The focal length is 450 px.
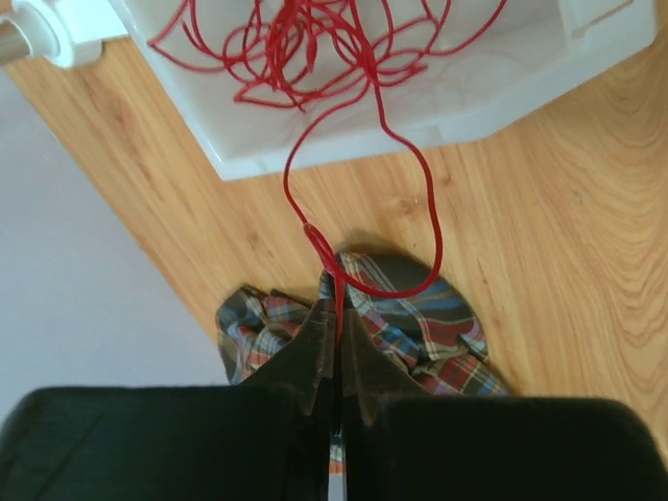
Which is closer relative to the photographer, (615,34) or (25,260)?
(615,34)

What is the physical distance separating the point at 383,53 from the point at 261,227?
8.22 inches

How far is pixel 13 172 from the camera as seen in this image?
0.473 meters

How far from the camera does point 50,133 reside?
49.7 centimetres

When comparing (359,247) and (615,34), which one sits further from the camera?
(359,247)

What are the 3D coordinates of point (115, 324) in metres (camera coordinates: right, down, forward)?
(-0.273, 0.092, 0.564)

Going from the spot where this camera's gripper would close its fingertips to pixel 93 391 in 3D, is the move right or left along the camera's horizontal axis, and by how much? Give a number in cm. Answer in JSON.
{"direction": "left", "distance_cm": 2.0}

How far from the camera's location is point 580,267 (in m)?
0.243

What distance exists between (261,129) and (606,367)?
254 millimetres

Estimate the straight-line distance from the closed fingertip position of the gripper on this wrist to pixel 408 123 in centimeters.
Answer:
6.7

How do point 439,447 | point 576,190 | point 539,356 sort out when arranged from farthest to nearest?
point 539,356
point 576,190
point 439,447

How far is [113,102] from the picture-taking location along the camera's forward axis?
39.2 cm

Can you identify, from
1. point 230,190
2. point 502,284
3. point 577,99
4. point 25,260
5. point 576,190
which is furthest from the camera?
point 25,260

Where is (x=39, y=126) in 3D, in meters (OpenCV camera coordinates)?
(-0.319, -0.134, 0.489)

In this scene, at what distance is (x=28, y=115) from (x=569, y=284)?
538 mm

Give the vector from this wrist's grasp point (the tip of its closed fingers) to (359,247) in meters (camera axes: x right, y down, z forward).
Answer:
(0.018, -0.022, 0.187)

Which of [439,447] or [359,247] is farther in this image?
[359,247]

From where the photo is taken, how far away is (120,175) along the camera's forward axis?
0.475 m

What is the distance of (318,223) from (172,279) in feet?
1.052

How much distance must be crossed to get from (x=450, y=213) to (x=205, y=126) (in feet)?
0.479

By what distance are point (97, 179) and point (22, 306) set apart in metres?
0.159

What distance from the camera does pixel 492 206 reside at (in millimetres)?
249

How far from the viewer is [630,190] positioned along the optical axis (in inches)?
7.94

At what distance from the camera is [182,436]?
32 millimetres

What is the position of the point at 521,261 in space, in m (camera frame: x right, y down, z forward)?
(0.110, 0.006, 0.262)

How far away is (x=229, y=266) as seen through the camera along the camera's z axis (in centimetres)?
47.8

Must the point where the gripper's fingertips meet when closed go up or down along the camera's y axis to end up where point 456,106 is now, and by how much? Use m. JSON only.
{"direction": "up", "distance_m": 0.066}
